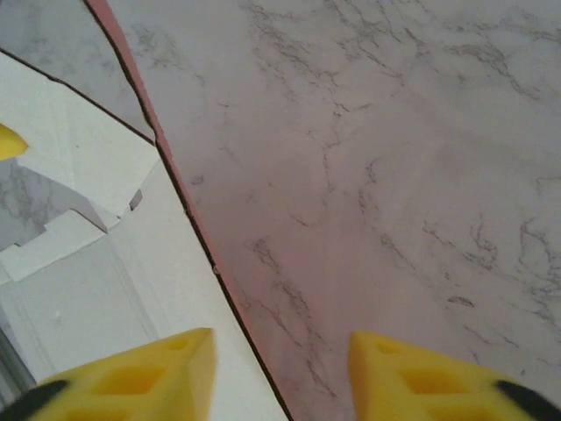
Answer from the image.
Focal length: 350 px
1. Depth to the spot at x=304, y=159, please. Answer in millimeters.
270 mm
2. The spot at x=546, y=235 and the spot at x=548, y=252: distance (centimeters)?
1.0 cm
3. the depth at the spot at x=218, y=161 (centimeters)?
30.2 cm
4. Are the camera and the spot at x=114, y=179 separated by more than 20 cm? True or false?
false
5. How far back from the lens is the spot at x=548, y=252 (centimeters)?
20.0 cm
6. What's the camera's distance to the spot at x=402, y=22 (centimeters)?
25.3 cm
